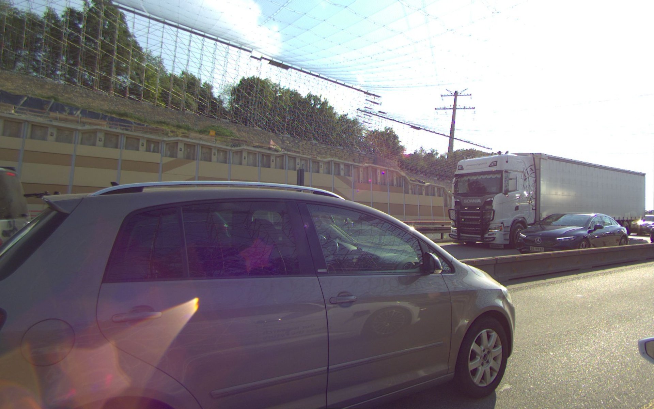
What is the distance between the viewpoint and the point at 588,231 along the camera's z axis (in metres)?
10.9

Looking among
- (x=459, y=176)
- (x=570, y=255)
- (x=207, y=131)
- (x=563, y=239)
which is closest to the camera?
(x=570, y=255)

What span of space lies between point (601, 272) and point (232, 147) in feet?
173

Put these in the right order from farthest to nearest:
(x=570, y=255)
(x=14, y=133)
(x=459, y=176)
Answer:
(x=14, y=133), (x=459, y=176), (x=570, y=255)

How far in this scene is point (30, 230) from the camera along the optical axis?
1421 millimetres

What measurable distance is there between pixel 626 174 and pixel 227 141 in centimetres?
5008

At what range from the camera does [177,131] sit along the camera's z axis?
170 ft

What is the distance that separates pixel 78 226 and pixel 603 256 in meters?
12.7

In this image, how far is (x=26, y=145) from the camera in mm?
40340

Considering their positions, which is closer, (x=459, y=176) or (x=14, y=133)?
(x=459, y=176)

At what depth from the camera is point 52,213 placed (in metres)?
1.52

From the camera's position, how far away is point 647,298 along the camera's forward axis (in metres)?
5.83

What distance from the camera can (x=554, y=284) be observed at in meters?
6.88

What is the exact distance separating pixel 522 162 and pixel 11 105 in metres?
56.1

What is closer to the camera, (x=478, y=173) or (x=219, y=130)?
(x=478, y=173)

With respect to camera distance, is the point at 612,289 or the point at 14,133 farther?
the point at 14,133

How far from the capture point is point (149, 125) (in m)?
49.7

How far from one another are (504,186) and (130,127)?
50.8m

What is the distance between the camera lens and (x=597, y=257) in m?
9.89

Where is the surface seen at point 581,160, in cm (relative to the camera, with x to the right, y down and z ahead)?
(1293, -230, 1719)

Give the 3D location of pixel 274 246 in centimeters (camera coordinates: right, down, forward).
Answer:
(-55, 38, 339)

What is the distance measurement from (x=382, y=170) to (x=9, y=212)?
243 feet

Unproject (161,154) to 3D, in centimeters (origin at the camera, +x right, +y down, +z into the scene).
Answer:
(-2409, -728, 4823)
